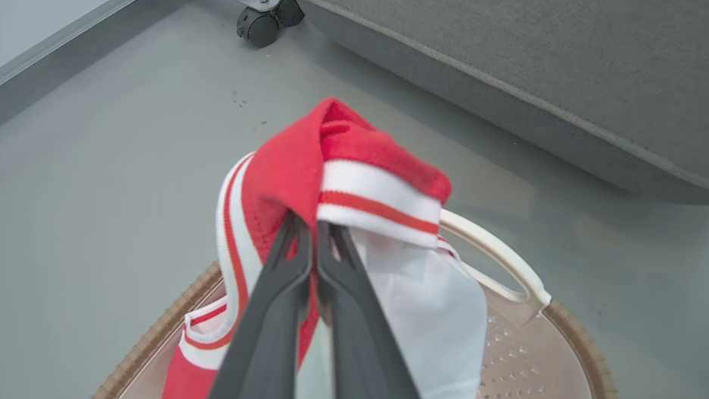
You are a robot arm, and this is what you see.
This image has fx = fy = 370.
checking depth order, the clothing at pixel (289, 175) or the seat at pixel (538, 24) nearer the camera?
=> The clothing, by the look of it.
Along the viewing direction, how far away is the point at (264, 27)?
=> It's roughly 54.1cm from the lens.
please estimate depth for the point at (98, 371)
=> It's roughly 32.7cm from the lens.
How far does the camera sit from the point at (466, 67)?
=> Its depth is about 37.7cm.
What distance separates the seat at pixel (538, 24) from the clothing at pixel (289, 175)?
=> The distance is about 29.7cm.
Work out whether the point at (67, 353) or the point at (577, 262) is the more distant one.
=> The point at (577, 262) is more distant.
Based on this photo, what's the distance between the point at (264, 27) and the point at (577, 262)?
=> roughly 49.9cm
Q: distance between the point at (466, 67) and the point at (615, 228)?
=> Around 23.5cm.
